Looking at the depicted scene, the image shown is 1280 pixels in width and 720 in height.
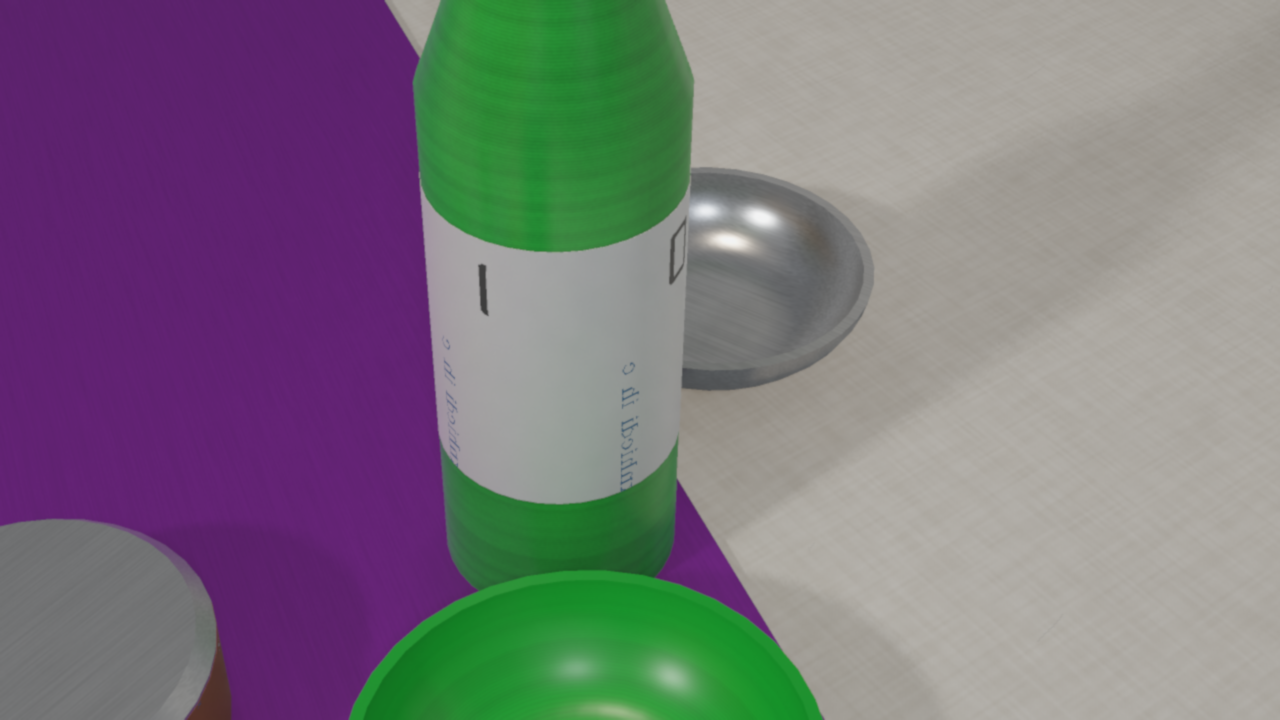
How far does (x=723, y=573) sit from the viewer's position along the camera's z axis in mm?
468

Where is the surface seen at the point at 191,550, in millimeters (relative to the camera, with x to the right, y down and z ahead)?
(-116, 49, 470)

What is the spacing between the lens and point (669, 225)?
1.289ft

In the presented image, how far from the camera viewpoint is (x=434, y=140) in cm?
37.7

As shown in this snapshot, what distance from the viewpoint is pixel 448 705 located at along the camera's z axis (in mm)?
418

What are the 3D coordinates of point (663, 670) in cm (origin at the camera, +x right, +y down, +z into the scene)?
(0.6, 7.3, 42.8)

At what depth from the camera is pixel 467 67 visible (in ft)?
1.195

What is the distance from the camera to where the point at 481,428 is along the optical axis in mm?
421

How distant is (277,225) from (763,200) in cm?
15.4

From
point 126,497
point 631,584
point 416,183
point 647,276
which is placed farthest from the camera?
point 416,183

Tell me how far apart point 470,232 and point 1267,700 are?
227 mm

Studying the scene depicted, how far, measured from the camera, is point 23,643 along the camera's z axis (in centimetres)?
40.1

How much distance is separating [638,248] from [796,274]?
17.0 cm

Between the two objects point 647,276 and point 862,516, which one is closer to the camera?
point 647,276

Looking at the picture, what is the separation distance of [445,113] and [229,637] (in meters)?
0.155

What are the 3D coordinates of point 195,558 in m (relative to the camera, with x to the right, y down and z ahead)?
(-0.115, 0.051, 0.468)

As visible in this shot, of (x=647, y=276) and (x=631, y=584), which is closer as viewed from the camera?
(x=647, y=276)

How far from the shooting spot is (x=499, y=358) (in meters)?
0.403

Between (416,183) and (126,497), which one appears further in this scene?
(416,183)

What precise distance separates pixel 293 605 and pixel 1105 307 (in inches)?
10.33

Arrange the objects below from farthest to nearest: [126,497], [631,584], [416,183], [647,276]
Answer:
[416,183]
[126,497]
[631,584]
[647,276]

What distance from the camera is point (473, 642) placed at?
1.389 feet

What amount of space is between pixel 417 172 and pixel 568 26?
0.821 ft
